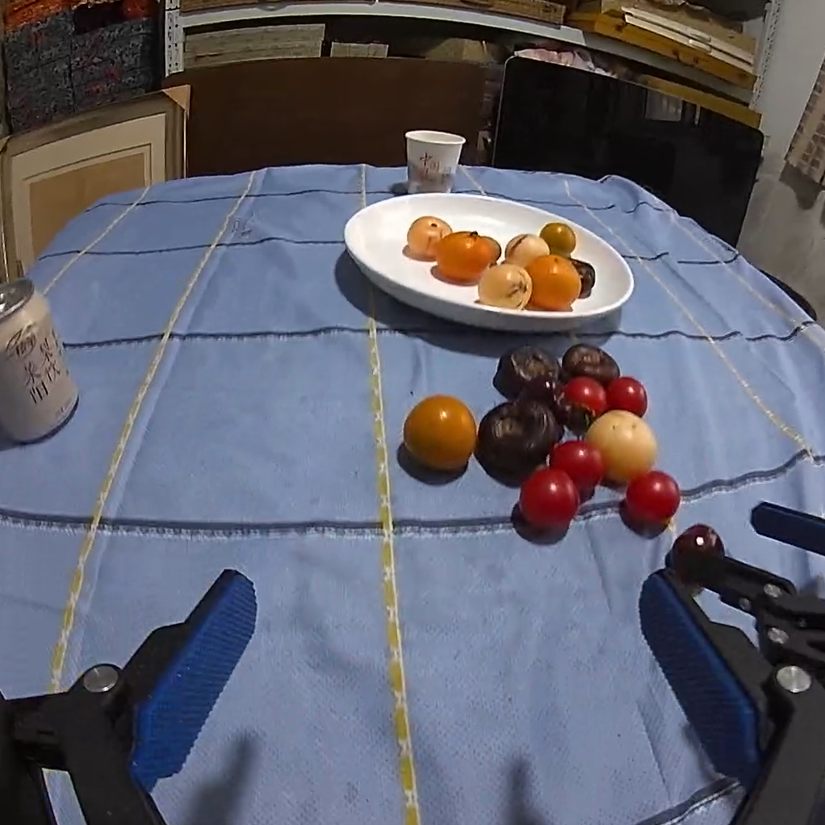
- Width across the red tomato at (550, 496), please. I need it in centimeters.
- 2.9 cm.
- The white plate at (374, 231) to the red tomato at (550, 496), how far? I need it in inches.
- 12.2 in.
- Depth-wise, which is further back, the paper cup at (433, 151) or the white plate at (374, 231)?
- The paper cup.
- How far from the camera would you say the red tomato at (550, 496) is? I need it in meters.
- 0.233 m.
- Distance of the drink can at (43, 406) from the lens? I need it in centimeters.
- 22.9 cm.
